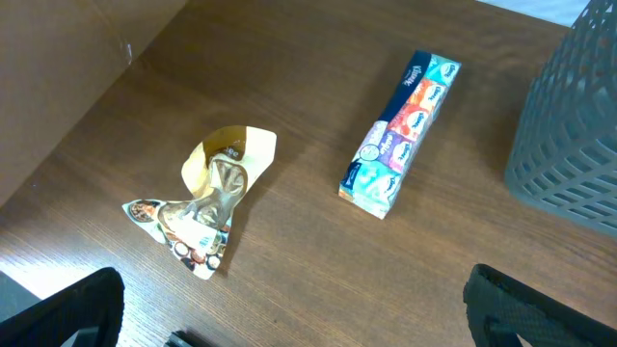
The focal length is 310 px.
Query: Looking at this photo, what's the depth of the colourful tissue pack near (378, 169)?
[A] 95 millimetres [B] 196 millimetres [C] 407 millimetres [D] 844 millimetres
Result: [C] 407 millimetres
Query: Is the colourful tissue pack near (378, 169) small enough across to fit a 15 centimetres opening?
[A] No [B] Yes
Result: [B] Yes
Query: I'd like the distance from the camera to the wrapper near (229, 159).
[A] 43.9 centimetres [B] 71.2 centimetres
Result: [A] 43.9 centimetres
